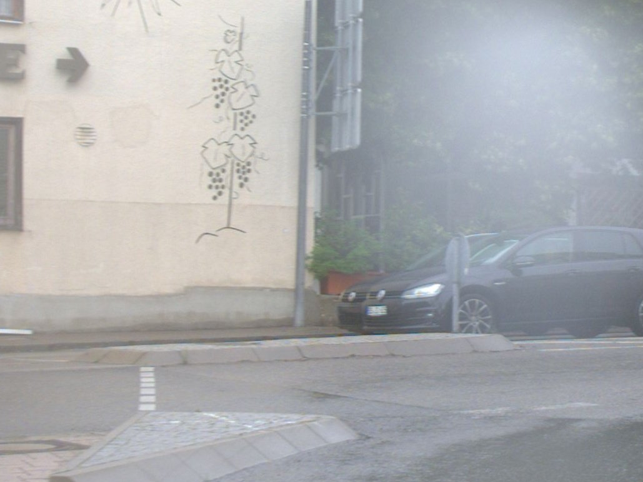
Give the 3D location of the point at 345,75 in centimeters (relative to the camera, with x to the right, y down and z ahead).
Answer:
(38, -268, 3475)

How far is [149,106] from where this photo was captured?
32079mm

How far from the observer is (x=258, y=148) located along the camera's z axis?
1292 inches

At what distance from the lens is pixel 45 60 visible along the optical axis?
3144 cm

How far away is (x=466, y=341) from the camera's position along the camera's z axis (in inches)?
892

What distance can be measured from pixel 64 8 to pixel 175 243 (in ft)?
12.7

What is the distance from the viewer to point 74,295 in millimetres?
31449

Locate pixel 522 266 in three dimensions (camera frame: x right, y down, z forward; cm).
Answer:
(243, 31, 2600)

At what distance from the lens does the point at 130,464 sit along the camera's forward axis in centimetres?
1133

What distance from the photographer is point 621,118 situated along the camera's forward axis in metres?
35.5

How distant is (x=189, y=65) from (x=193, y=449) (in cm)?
2081

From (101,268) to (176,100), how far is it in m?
2.79

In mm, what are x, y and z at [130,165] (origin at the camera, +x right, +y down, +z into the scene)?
(-2859, -1125, 31913)

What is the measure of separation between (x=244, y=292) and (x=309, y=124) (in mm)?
2826

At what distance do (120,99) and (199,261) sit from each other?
271cm

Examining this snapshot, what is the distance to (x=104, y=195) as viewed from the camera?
3175 centimetres

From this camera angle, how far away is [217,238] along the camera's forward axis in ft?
107

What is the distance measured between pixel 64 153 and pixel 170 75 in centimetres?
208
